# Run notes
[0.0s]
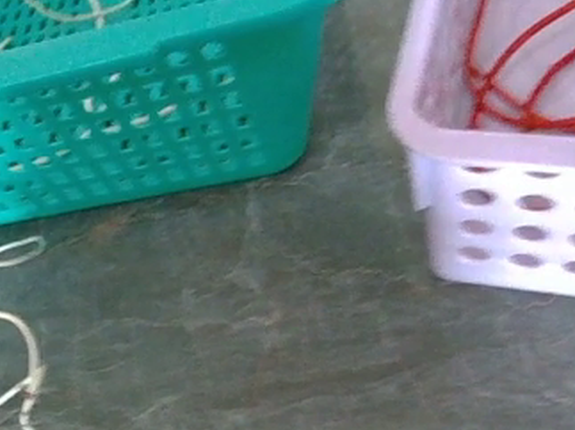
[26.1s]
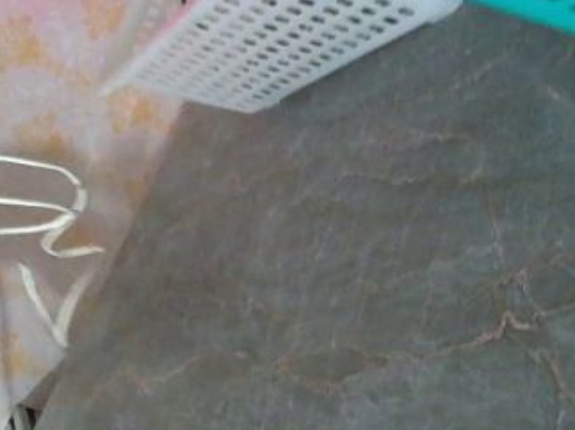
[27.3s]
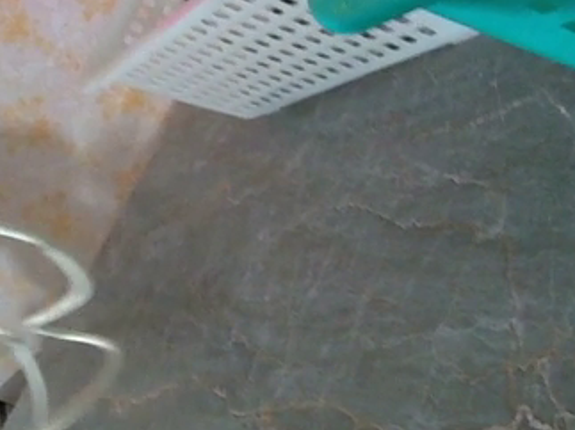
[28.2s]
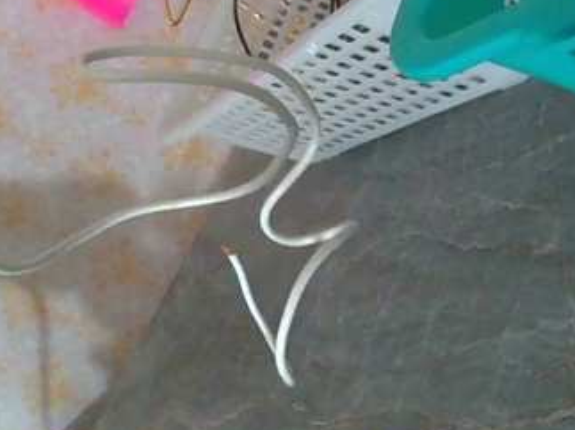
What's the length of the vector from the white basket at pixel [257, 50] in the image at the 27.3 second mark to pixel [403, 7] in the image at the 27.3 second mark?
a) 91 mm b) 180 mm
b
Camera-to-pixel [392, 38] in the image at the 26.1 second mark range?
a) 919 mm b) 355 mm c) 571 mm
b
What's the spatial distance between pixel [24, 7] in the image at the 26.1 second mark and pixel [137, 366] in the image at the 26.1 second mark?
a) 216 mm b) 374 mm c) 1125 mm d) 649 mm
b
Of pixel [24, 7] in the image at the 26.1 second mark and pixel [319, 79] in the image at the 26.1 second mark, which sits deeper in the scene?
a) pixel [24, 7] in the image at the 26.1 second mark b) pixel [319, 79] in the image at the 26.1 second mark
a
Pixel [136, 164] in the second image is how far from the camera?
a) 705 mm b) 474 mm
a
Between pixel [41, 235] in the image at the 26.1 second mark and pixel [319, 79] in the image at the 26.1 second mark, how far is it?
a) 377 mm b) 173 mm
a
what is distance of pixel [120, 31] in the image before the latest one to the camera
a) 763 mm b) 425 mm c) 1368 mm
b
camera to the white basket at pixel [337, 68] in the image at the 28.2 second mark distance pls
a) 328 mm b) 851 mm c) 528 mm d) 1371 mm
a
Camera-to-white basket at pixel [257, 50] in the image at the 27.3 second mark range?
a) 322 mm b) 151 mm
a
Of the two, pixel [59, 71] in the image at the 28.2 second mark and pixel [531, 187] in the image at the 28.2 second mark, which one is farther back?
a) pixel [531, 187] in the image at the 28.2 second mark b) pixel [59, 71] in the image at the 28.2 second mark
b
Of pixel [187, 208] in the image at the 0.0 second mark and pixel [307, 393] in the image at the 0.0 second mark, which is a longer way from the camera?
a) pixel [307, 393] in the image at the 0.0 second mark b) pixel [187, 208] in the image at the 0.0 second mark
b
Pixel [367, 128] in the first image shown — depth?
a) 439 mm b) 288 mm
b
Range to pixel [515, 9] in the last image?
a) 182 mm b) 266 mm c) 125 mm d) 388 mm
a
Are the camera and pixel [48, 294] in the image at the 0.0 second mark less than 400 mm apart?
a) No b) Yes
b
